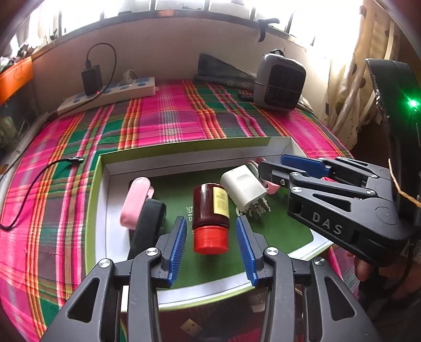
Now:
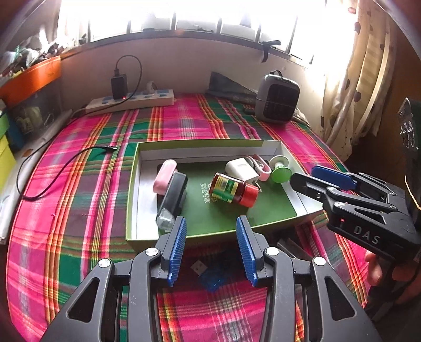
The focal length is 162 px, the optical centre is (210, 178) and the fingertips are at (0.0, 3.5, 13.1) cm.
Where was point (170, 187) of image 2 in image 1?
[142, 220]
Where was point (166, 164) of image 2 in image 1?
[137, 184]
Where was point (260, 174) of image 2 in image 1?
[267, 186]
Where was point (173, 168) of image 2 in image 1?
[146, 190]
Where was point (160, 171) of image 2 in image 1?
[129, 196]
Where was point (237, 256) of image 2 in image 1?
[237, 309]
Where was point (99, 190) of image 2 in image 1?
[64, 219]
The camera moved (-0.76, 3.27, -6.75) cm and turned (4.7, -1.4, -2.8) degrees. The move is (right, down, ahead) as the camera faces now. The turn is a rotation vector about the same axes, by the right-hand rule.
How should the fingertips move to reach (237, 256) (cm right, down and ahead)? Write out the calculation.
Same point in image 1: (237, 309)
Lens distortion: too large to triangulate
Estimated depth ≈ 15.9 cm
Right of the camera ≈ 3.0 cm
Down from the camera ≈ 8.4 cm
From the fingertips = (right, down, depth) - fingertips = (3.0, 8.4, 15.9) - (0.0, 3.5, 13.1) = (3.0, 4.9, 2.8) cm
Between the fingers? no
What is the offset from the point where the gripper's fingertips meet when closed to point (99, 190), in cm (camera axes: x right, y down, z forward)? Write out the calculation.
Same point in image 1: (64, 219)
Lens distortion: too large to triangulate
Estimated depth ≈ 19.2 cm
Right of the camera ≈ -15.8 cm
Down from the camera ≈ 1.6 cm
From the fingertips = (right, down, depth) - fingertips = (-15.8, 1.6, 19.2) - (0.0, 3.5, 13.1) = (-15.8, -1.9, 6.1) cm
Between the fingers? no
